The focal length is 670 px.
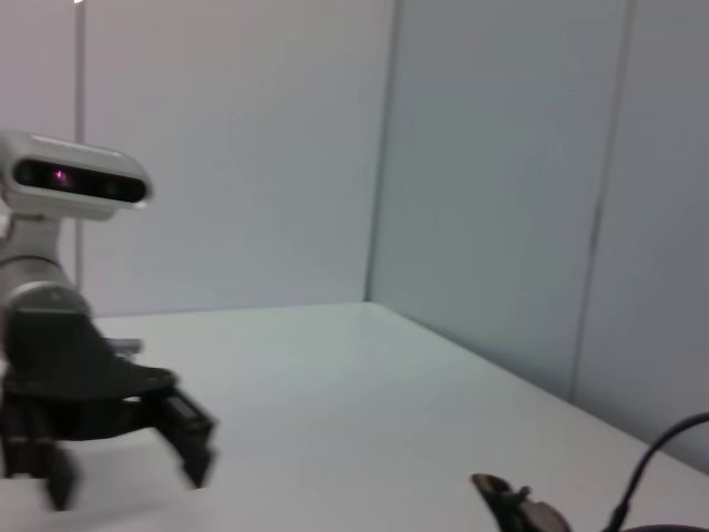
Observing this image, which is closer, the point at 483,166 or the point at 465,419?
the point at 465,419

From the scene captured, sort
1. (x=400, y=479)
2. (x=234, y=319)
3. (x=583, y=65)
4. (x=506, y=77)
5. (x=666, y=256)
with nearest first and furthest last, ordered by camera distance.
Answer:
(x=400, y=479) → (x=666, y=256) → (x=583, y=65) → (x=506, y=77) → (x=234, y=319)

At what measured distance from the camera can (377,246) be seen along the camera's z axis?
997mm

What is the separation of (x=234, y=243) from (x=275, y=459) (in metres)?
0.427

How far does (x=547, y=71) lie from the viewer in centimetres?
71.9

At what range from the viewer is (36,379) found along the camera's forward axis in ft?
1.227

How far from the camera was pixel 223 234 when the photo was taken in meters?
0.888

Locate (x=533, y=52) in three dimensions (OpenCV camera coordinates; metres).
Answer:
(0.186, -0.233, 0.733)

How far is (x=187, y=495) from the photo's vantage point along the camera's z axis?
1.531 ft

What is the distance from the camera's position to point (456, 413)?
643 millimetres

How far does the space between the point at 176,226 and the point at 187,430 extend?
507mm

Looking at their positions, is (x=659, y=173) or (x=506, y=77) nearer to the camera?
(x=659, y=173)

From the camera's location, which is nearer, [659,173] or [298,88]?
[659,173]

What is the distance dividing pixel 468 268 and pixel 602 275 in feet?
0.640

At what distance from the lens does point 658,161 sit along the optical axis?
2.022 ft

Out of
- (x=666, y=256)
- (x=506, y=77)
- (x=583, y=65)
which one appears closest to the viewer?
(x=666, y=256)

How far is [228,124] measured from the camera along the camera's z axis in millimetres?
852

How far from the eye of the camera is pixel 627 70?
642mm

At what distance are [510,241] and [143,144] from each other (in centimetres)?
45.1

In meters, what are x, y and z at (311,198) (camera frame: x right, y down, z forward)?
(-0.070, -0.095, 0.935)

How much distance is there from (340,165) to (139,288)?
31.7 centimetres

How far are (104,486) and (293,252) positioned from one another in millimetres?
511

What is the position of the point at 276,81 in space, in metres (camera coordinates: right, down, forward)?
(-0.110, -0.239, 0.866)
